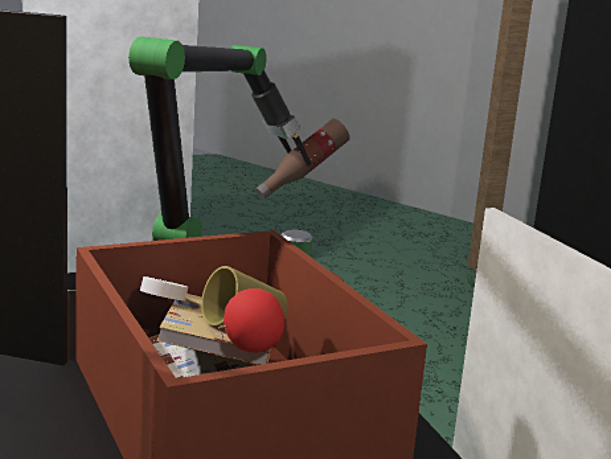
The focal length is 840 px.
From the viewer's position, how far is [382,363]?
0.917 meters

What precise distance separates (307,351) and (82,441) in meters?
0.329

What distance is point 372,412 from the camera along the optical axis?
933mm

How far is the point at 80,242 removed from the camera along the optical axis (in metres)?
2.781

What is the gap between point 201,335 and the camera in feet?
3.318

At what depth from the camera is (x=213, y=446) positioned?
0.849m

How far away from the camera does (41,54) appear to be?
0.793m

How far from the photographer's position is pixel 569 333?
1383mm

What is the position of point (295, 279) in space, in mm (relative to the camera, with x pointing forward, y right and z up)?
(1191, -14, -71)

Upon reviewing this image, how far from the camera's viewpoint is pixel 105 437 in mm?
1015

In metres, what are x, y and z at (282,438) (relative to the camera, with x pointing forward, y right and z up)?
(0.886, -0.025, -0.218)

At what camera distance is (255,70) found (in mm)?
1613

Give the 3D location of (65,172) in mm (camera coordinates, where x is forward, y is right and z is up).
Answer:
(830, -241, 57)
